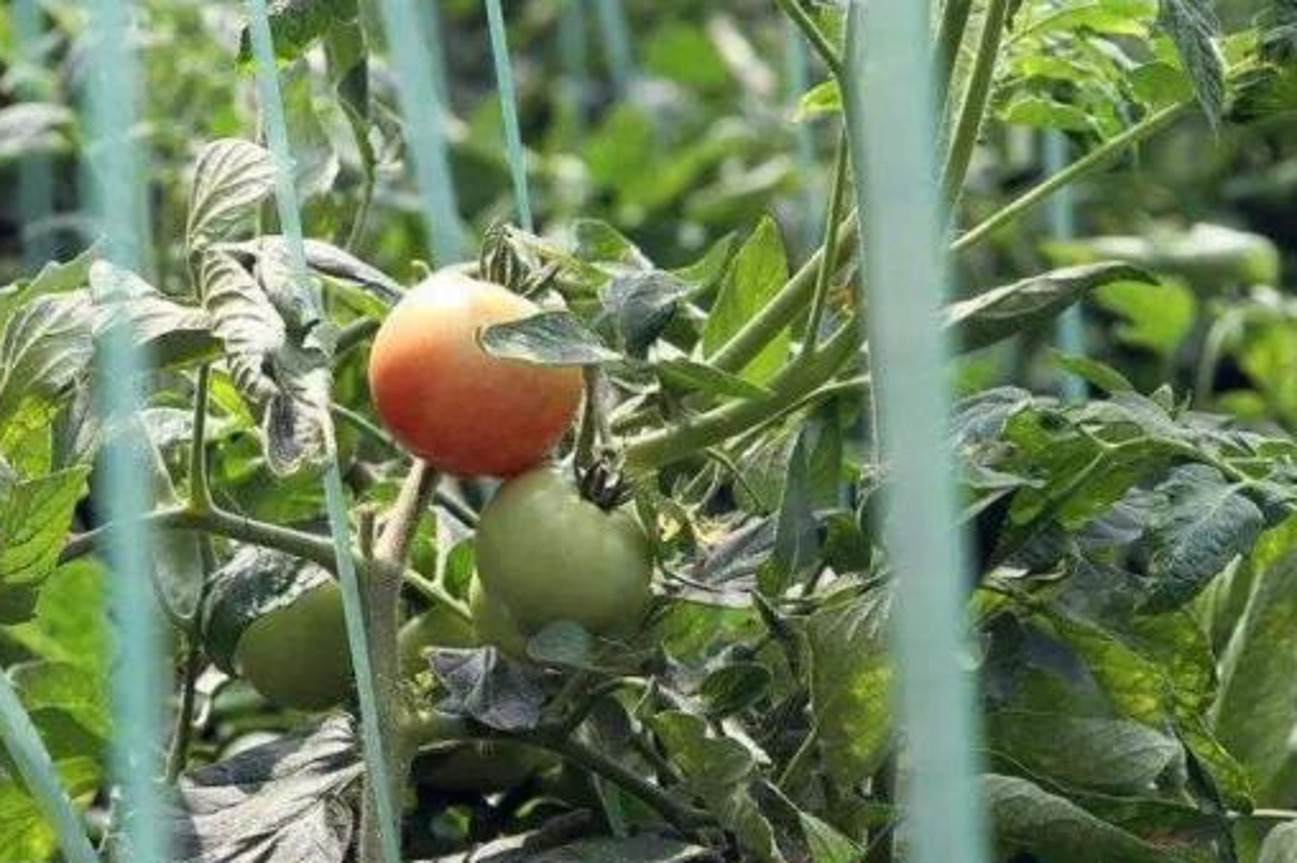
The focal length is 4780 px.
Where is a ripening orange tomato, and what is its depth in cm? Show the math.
Position in the image: (468, 381)
Opposite edges: (394, 307), (545, 458)
Size in the image = √((545 − 394)² + (458 − 307)²) = 214 px
Physical size ≈ 7.3 cm
Depth = focal length × physical size ÷ size in the image = 4780 × 7.3 ÷ 214 = 163.1 cm
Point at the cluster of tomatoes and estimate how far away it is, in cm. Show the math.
Position in the image: (517, 519)
Opposite edges: (343, 703), (537, 310)
Size in the image = √((537 − 343)² + (703 − 310)²) = 438 px
Physical size ≈ 15.0 cm
Depth = focal length × physical size ÷ size in the image = 4780 × 15.0 ÷ 438 = 163.7 cm
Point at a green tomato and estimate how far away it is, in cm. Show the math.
Position in the image: (562, 557)
Opposite edges: (483, 511), (647, 608)
Size in the image = √((647 − 483)² + (608 − 511)²) = 191 px
Physical size ≈ 6.5 cm
Depth = focal length × physical size ÷ size in the image = 4780 × 6.5 ÷ 191 = 162.7 cm
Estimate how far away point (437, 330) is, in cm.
163.3
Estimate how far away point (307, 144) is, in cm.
183.5
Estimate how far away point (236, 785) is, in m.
1.671
